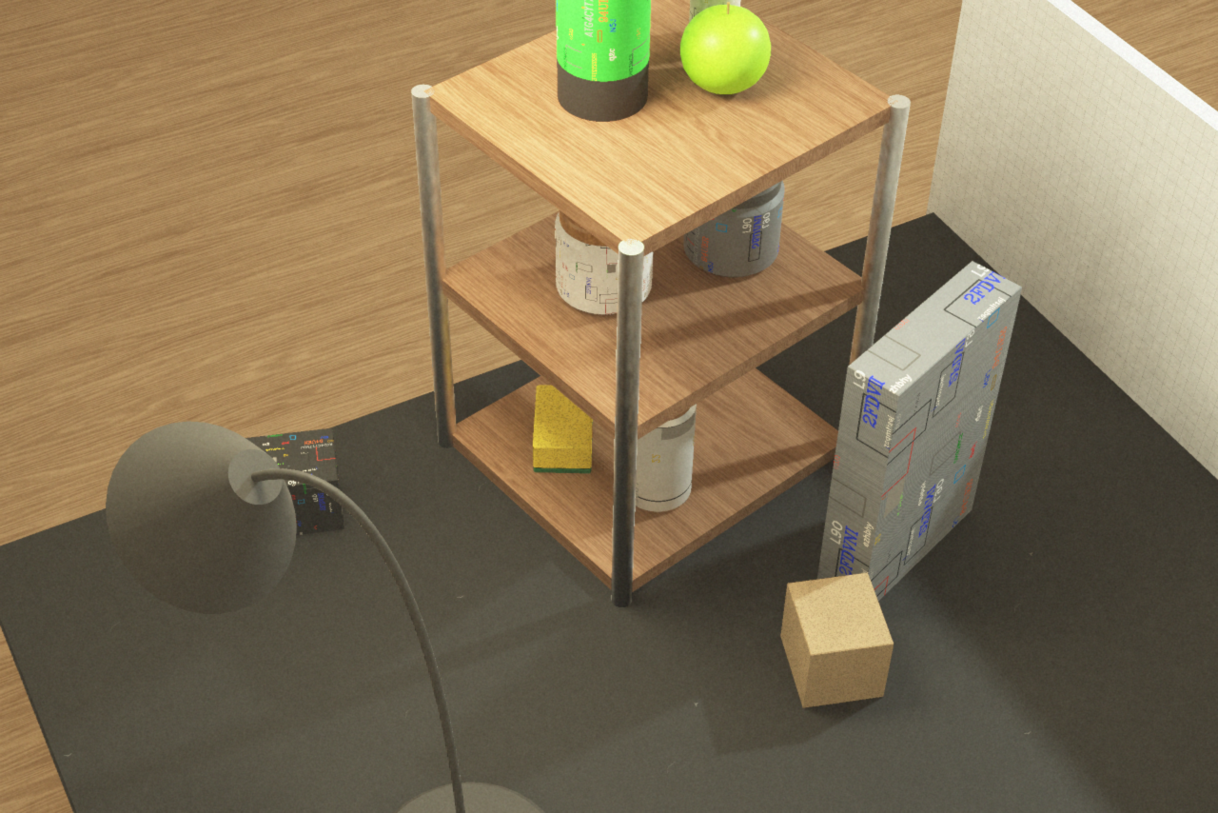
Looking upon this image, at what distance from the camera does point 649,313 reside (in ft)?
5.36

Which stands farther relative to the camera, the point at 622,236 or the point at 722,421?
the point at 722,421

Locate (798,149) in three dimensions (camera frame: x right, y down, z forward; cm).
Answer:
(15.4, -20.8, 147.5)

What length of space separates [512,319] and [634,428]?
18.3 cm

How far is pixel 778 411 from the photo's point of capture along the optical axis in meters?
1.83

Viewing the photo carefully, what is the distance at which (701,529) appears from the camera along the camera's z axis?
1.72 metres

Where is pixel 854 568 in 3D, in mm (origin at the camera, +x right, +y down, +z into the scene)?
(219, 145, 1632)

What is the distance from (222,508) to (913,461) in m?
0.62

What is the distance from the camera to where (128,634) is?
1643 millimetres

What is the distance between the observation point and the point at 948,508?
5.597 ft

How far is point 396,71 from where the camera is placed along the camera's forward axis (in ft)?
11.95

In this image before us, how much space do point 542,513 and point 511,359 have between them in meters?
1.33

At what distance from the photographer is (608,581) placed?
1683mm

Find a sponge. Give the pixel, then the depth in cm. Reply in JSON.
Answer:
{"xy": [560, 434], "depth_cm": 175.4}

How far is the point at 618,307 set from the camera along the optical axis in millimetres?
1421

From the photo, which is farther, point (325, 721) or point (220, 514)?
point (325, 721)

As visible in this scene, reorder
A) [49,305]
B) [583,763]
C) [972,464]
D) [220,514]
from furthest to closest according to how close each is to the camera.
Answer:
[49,305]
[972,464]
[583,763]
[220,514]

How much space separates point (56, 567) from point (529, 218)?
173.1cm
